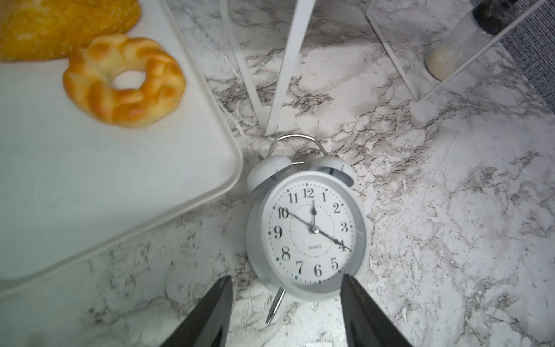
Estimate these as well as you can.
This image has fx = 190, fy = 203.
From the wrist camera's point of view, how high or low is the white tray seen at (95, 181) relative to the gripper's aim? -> From the hand camera's perspective, the white tray is offset from the gripper centerline by 0.7 centimeters up.
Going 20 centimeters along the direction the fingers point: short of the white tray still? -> No.
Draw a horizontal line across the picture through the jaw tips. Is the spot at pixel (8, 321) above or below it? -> In the picture, the spot at pixel (8, 321) is below the jaw tips.
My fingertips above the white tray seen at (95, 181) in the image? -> No.
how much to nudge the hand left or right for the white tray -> The lateral shift required before the jaws line up with the white tray is 16.8 centimeters left.
